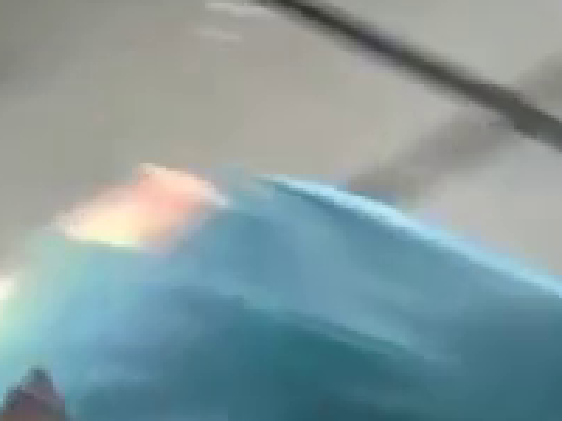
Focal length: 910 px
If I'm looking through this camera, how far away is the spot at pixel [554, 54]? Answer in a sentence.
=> Relative to the camera, the spot at pixel [554, 54] sits at a depth of 2.1 m.
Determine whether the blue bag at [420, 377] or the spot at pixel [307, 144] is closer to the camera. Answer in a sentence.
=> Looking at the blue bag at [420, 377] and the spot at pixel [307, 144], the camera sits closer to the blue bag at [420, 377].
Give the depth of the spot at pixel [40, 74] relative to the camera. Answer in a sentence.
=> Along the camera's viewing axis, the spot at pixel [40, 74] is 2.5 m out.
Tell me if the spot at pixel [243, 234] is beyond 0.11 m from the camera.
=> yes
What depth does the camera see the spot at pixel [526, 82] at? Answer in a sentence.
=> In camera coordinates, the spot at pixel [526, 82] has a depth of 2.0 m.
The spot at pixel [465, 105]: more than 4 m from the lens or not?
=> no
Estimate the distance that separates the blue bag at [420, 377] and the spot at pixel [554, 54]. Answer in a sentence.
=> The spot at pixel [554, 54] lies at a distance from the blue bag at [420, 377] of about 1.9 m.
